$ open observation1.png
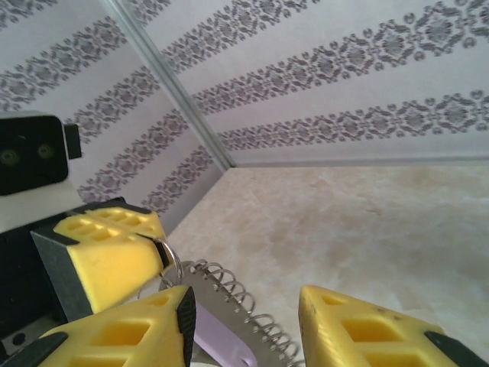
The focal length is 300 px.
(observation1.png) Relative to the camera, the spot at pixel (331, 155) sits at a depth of 68.1 cm.
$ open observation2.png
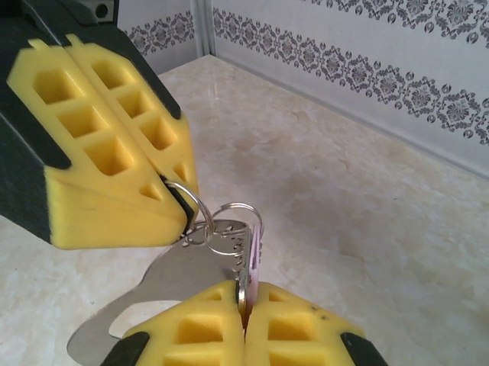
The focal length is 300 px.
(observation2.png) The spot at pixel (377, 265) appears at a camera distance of 37.4 cm.
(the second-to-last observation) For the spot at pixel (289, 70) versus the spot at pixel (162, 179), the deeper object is the spot at pixel (162, 179).
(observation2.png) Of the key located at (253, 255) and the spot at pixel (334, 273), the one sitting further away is the spot at pixel (334, 273).
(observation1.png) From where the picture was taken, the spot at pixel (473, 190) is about 42.6 cm away.
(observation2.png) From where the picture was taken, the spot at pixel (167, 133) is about 10.2 cm away.
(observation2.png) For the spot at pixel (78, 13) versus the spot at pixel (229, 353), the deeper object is the spot at pixel (78, 13).
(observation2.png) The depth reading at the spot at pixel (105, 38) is 9.9 cm.
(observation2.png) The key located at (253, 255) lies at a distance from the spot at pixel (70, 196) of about 4.8 cm.
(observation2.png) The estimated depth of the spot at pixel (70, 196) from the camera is 7.3 cm.
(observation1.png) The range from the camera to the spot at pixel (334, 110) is 59.4 cm.
